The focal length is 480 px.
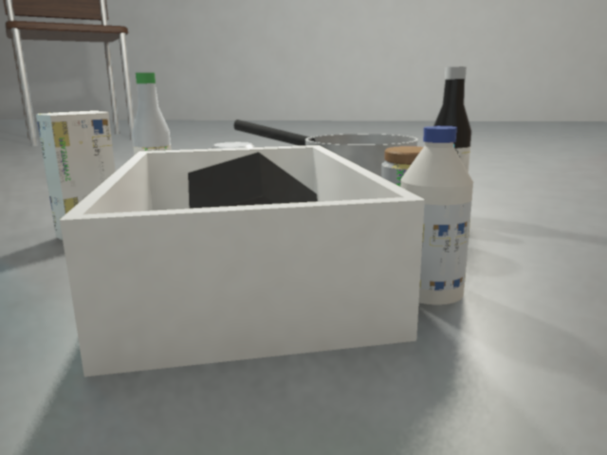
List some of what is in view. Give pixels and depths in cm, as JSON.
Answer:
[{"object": "bottle", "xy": [442, 215], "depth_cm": 44.2}, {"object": "box", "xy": [74, 157], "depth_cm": 66.1}]

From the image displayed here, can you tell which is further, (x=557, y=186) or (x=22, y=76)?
(x=22, y=76)

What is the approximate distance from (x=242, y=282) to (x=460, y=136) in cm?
48.2

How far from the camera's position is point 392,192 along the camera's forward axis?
403mm

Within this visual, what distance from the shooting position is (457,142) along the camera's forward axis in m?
0.714

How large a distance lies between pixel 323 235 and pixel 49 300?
30.7cm

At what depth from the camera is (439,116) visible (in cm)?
72.7

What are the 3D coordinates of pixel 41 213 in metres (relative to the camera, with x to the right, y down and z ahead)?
(-0.456, -0.024, 0.838)

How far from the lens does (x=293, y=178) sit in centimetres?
48.7

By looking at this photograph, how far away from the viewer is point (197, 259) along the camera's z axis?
0.348m

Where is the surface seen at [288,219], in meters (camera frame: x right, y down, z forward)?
(-0.011, -0.006, 0.352)

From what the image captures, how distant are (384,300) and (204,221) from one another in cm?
15.5

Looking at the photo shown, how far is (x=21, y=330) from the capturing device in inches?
16.81

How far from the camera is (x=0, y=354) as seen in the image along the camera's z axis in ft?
1.275

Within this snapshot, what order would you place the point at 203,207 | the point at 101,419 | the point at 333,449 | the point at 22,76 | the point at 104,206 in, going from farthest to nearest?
the point at 22,76 > the point at 203,207 > the point at 104,206 > the point at 101,419 > the point at 333,449

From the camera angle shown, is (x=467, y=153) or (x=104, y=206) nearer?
(x=104, y=206)

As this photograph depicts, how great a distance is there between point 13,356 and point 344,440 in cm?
27.4

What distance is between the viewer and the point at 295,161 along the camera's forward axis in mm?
715
